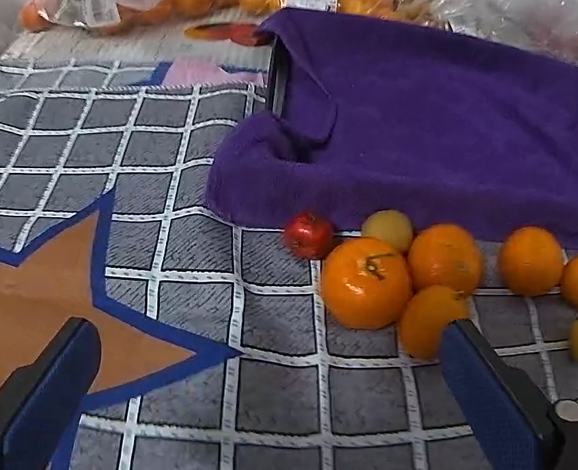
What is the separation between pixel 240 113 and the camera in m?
0.275

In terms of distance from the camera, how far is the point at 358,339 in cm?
19.4

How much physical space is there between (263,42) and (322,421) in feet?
1.035

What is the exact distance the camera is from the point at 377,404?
0.174m

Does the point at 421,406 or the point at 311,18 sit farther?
the point at 311,18

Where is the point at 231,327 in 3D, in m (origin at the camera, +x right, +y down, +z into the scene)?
(-0.026, 0.042, 0.186)

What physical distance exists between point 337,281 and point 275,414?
6.3 cm

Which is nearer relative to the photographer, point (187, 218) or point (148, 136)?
point (187, 218)

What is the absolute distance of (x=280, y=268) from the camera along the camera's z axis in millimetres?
216

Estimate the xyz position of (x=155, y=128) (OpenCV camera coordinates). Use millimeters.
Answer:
(-90, -71, 268)

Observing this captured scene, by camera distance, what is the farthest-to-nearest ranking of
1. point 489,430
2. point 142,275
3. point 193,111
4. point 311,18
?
point 311,18, point 193,111, point 142,275, point 489,430

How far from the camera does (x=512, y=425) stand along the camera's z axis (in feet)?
0.234

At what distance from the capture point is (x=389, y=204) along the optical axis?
217 mm

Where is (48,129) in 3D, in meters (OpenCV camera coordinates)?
(-0.175, -0.075, 0.264)

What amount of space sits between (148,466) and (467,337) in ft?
0.429

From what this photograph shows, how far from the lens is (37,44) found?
338 millimetres

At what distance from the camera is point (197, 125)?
268 mm

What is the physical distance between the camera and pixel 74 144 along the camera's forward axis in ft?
0.843

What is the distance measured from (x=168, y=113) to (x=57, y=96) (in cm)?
9.9

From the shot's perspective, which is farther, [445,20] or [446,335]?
[445,20]

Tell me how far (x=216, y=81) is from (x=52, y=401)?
276 mm

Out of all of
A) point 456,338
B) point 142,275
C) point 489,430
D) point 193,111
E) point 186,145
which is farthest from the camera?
point 193,111

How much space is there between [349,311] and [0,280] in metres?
0.181
